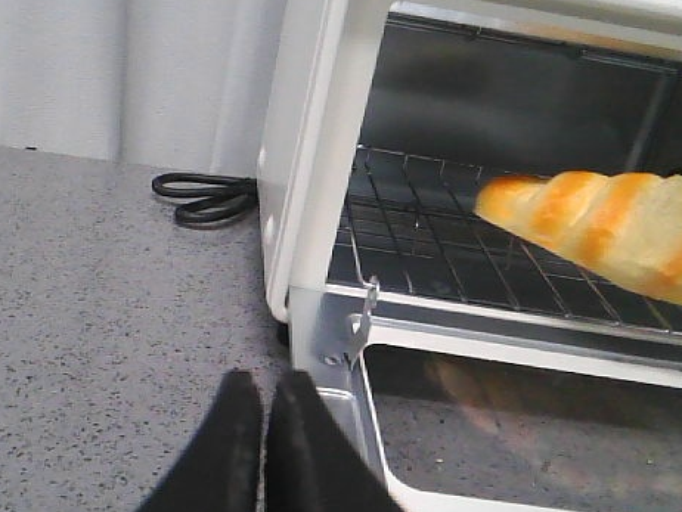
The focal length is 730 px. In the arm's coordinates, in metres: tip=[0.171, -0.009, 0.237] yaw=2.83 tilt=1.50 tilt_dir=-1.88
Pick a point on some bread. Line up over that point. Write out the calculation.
Bread: at (657, 235)
Spot straight below the gripper: below the image
Gap right in the image: about 0.178 m
Gap up in the image: about 0.199 m
Image right, in the arm's axes = (cos(yaw), sin(yaw)) = (cos(2.83), sin(2.83)) = (-0.952, 0.307)
Image up, in the arm's axes = (-sin(yaw), cos(yaw)) = (-0.307, -0.952)
Move = gap right * image right + gap up * image up = 0.178 * (-0.952, 0.307) + 0.199 * (-0.307, -0.952) = (-0.231, -0.135) m
Goal = tip + move = (0.171, -0.009) + (-0.231, -0.135) = (-0.060, -0.144) m
Distance to move = sqrt((-0.231)^2 + (-0.135)^2) = 0.268 m
Lined up before the move (within 0.02 m)? 0.268 >= 0.02, so no
